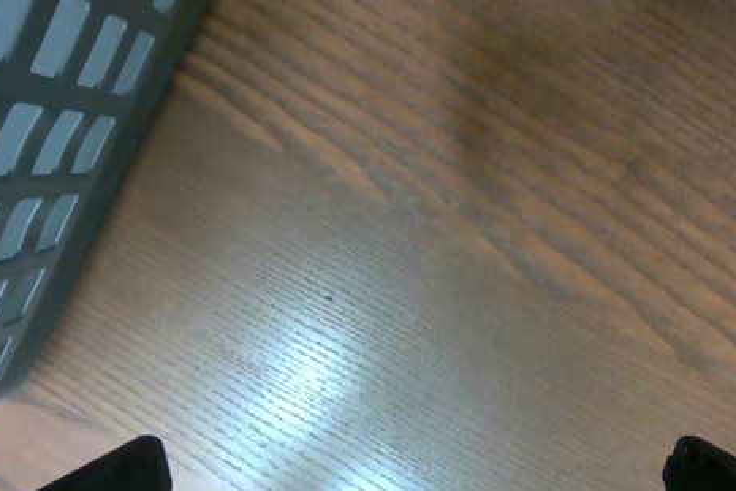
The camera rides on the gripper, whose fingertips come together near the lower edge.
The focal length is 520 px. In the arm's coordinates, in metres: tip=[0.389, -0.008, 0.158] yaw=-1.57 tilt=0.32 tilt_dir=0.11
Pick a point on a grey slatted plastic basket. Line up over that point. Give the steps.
Grey slatted plastic basket: pixel (37, 76)
Where the gripper would land: (422, 308)
Error right in the image ≈ -0.116 m
Error up in the image ≈ 0.087 m
Image right, in the arm's axes = (cos(yaw), sin(yaw)) = (cos(-1.57), sin(-1.57)) = (0.001, -1.000)
Image up, in the arm's axes = (-sin(yaw), cos(yaw)) = (1.000, 0.001)
Move = error right × image right + error up × image up = -0.116 × (0.001, -1.000) + 0.087 × (1.000, 0.001) = (0.087, 0.116) m
Goal = tip + move = (0.389, -0.008) + (0.087, 0.116) = (0.476, 0.108) m
Length of the move = √(0.087² + 0.116²) = 0.145 m
Lined up before the move (within 0.02 m)? 0.145 ≥ 0.02, so no
